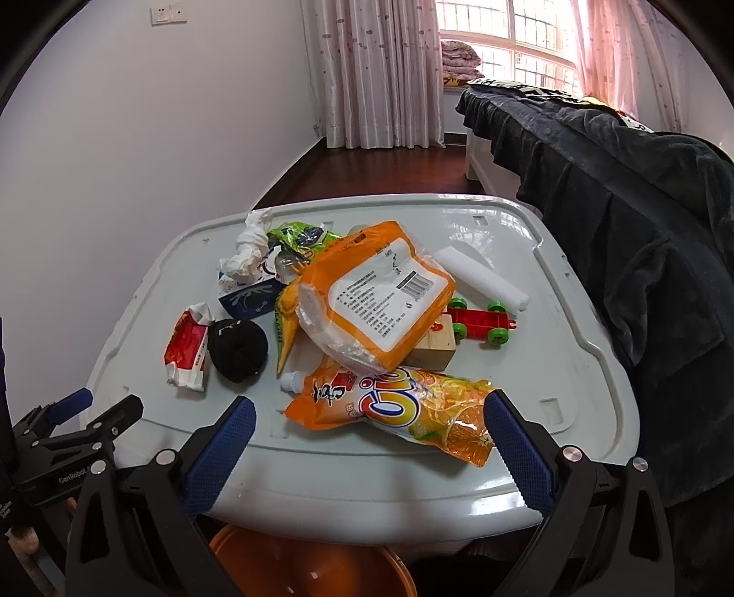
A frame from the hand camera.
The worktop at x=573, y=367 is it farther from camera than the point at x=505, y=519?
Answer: Yep.
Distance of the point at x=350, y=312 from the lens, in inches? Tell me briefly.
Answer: The point at x=350, y=312 appears at a camera distance of 7.5 inches.
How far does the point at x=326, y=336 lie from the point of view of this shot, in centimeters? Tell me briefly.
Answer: The camera sees the point at x=326, y=336 at a depth of 18.1 centimeters.
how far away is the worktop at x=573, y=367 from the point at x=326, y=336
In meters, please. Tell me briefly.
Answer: Between the point at x=326, y=336 and the worktop at x=573, y=367, the distance is 0.226 meters.
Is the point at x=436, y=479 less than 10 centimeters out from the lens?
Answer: Nope.
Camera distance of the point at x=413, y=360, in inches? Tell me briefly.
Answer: Looking through the camera, the point at x=413, y=360 is about 8.7 inches away.
